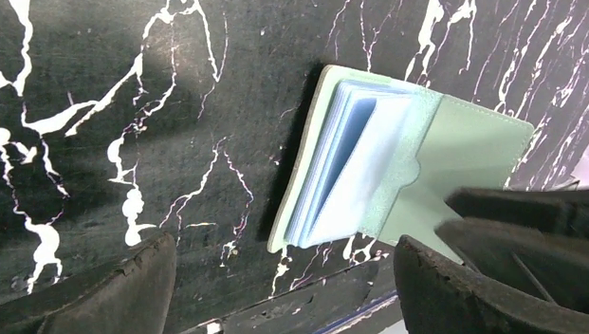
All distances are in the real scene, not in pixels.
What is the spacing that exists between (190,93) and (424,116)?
0.489 ft

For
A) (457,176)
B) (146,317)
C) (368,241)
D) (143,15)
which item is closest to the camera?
(146,317)

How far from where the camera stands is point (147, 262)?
115mm

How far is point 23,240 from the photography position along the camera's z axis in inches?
5.63

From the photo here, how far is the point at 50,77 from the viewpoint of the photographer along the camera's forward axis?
0.126 metres

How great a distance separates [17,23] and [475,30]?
25.2 cm

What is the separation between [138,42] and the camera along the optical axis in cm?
13.8

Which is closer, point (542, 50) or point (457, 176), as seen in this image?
point (457, 176)

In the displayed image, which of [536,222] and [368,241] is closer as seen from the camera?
[536,222]

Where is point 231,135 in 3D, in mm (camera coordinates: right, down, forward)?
(-28, -14, 182)

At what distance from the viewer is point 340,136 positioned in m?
0.215

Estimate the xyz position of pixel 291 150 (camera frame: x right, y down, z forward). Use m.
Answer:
(-0.001, -0.008, 0.211)

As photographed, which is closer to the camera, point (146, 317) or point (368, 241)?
point (146, 317)

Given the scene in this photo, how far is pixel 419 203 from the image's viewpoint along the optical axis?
26.2cm

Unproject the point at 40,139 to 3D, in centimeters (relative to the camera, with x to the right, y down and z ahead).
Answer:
(-8.3, -0.9, 13.2)

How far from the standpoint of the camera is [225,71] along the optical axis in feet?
0.541

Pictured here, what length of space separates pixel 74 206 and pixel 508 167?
22.7cm

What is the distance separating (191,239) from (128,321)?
3.69 inches

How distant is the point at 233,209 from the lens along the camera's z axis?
20.4 centimetres

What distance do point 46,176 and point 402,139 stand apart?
190mm

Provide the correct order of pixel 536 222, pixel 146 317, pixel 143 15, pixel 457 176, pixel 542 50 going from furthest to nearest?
1. pixel 542 50
2. pixel 457 176
3. pixel 536 222
4. pixel 143 15
5. pixel 146 317

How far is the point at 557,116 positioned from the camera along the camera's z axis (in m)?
0.459

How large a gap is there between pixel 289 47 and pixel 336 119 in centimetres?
4.6
